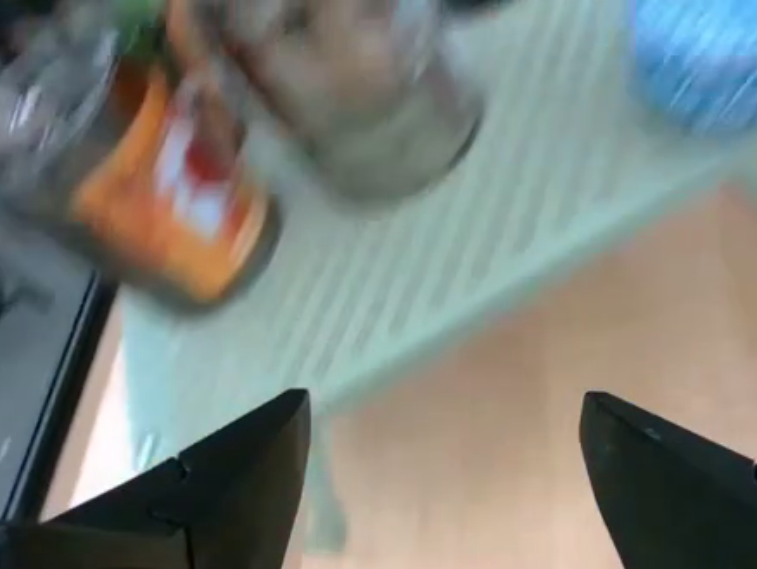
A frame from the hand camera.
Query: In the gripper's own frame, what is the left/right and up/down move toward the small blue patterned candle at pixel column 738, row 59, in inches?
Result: 3.1 inches to the right; 2.7 inches up
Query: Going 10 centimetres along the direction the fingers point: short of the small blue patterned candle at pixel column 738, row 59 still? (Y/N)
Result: N
